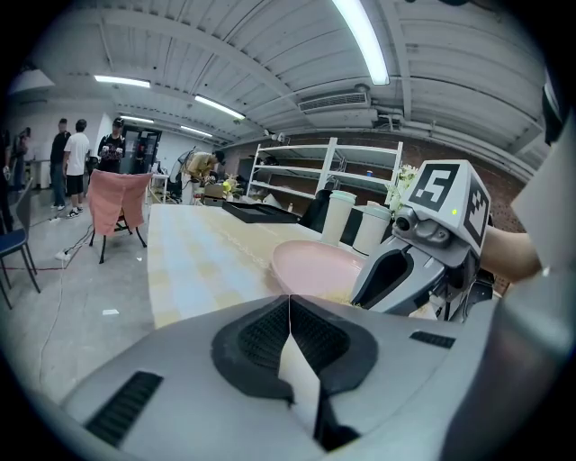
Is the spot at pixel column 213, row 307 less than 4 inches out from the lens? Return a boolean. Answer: false
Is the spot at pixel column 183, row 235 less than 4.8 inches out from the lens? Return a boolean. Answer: false
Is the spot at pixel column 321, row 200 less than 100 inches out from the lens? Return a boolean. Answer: true
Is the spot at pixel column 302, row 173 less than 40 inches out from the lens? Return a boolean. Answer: false
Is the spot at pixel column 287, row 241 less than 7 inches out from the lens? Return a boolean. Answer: false
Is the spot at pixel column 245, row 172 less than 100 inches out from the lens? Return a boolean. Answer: false
